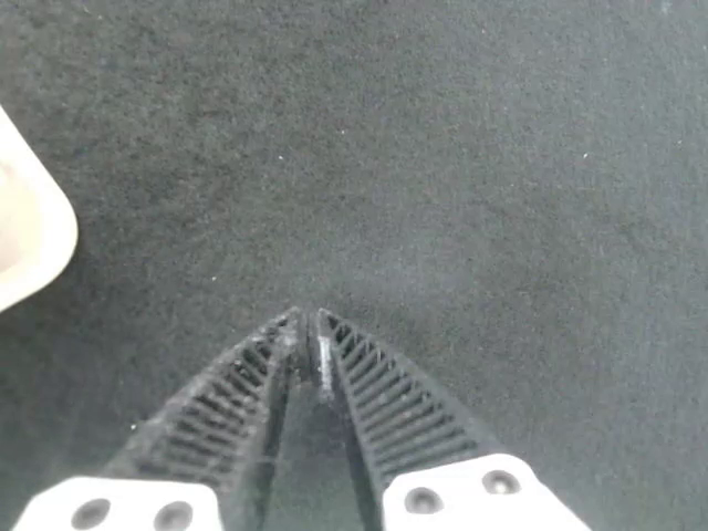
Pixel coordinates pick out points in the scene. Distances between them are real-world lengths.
Distance of the point at (199, 266) relative to the point at (148, 397)? Tell me briefly. Answer: Roughly 3.9cm.
Please report the distance between the lens and the point at (392, 394). Tell me briefly. Answer: 10.2cm, roughly.
How far is the point at (128, 165) from me, looking through this camera? Answer in a sentence. Answer: The point at (128, 165) sits about 14.8cm away.
Tell me whether the point at (608, 372) is closer to the camera than the point at (148, 397). Answer: no
hey which is further back, the point at (199, 266) or the point at (518, 251)
Tell me briefly. Answer: Farther: the point at (518, 251)
Between the point at (495, 331) and the point at (392, 394), how far is it? Answer in a sentence. Answer: They're about 7.7cm apart.
How far away does the point at (495, 331) sit from the point where this was shot? Answer in a sentence. Answer: That's 16.8cm.
